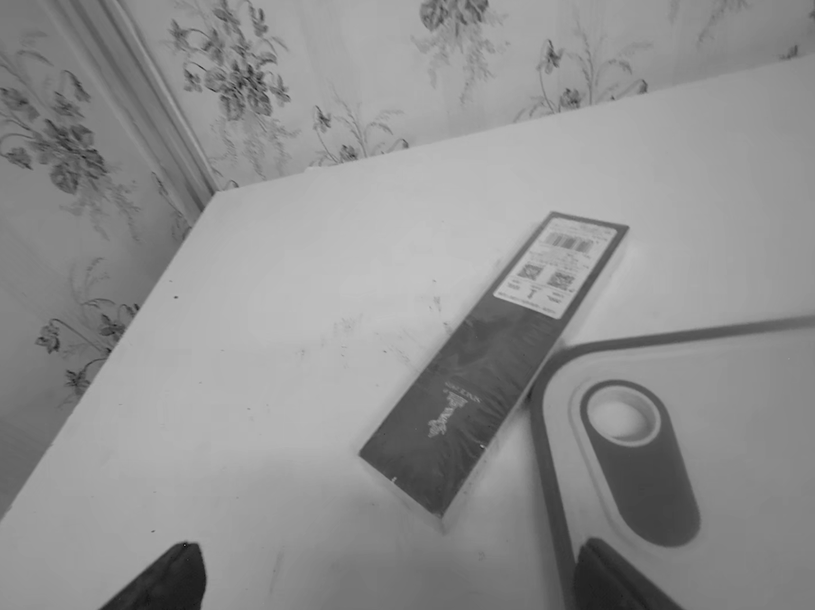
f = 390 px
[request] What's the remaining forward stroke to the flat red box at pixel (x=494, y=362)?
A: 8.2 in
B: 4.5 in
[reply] B
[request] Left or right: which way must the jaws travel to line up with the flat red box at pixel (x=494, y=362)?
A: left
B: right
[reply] B
